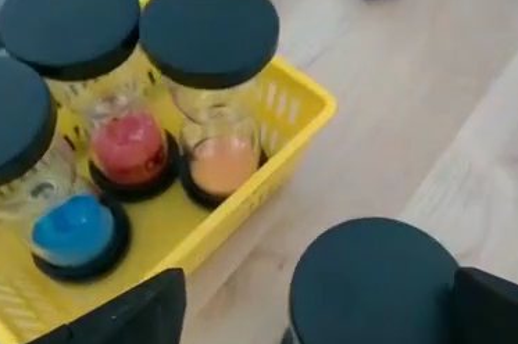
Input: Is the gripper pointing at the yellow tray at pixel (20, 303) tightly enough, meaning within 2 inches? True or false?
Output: false
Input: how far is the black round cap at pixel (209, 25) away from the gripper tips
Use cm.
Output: 9.1 centimetres
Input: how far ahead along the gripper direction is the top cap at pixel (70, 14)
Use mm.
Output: 63 millimetres
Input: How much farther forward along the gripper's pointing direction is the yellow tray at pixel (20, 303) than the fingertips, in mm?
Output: 52 millimetres
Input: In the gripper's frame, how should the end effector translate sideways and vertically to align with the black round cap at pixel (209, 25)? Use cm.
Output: 3.2 centimetres to the left, then 6.0 centimetres up
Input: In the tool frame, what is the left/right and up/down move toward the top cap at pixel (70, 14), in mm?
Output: 78 millimetres to the left, then 64 millimetres up
